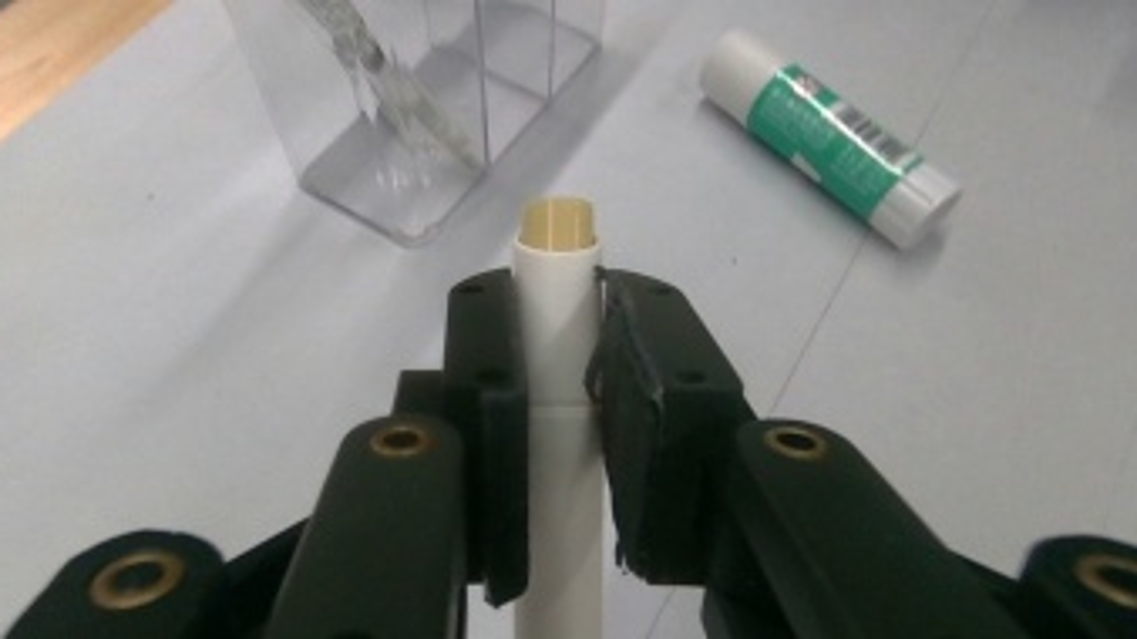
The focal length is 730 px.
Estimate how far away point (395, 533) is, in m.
0.065
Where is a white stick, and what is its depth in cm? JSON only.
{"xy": [553, 250], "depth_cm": 10.7}
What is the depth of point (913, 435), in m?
0.213
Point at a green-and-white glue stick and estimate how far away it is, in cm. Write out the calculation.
Pixel: (896, 193)
Edge pixels: (715, 52), (936, 222)
Apparent size = sqrt((936 - 715)^2 + (222 - 52)^2) = 279 px
True size ≈ 9.6 cm
Distance = focal length * true size / apparent size = 730 * 9.6 / 279 = 25.1 cm
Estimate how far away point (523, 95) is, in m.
0.265
